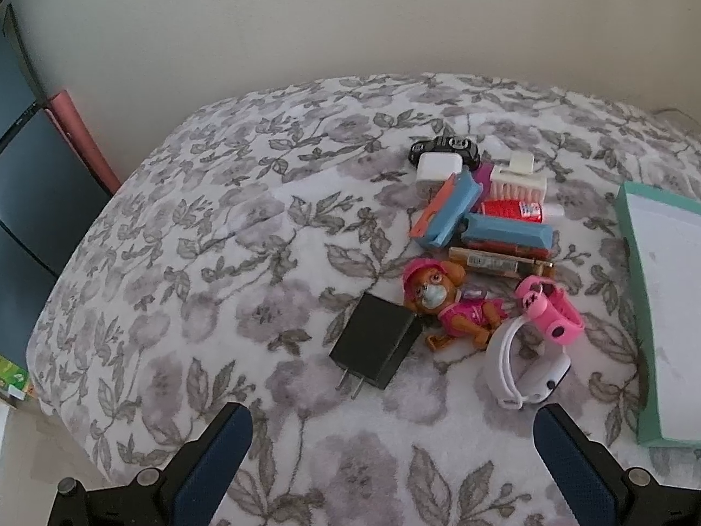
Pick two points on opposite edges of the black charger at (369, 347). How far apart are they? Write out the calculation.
Real size ≈ 4.3 cm
Edge pixels: (342, 332), (399, 364)
Apparent size = √((399 - 342)² + (364 - 332)²) = 65 px
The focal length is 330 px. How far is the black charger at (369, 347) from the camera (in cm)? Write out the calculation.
Depth = focal length × real size / apparent size = 330 × 4.3 / 65 = 21.8 cm
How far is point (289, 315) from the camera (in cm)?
26.1
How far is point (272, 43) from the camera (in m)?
0.482
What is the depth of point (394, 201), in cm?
30.7
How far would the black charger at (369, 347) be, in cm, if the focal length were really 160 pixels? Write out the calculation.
Depth = focal length × real size / apparent size = 160 × 4.3 / 65 = 10.6 cm
